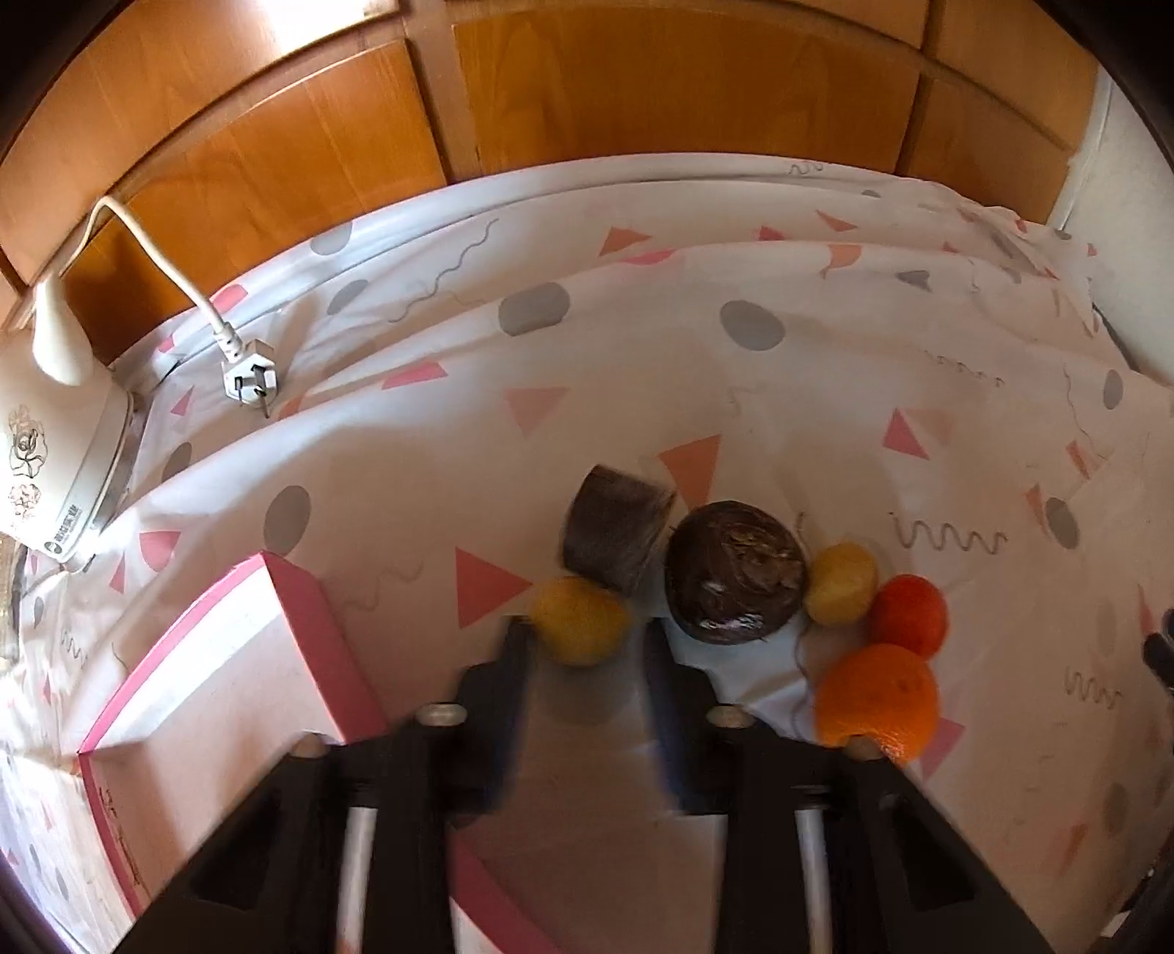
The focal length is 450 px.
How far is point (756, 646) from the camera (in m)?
0.13
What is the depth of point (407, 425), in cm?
16.5
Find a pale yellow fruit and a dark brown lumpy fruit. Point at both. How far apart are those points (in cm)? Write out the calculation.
Pale yellow fruit: at (580, 621), depth ≈ 11.6 cm
Dark brown lumpy fruit: at (735, 568), depth ≈ 11.9 cm
Offset across the image ≈ 4.5 cm
Depth offset = 11.9 − 11.6 = 0.3 cm
Distance = √(offset across the image² + depth offset²) = √(4.5² + 0.3²) = 4.5 cm
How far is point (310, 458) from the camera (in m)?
0.16
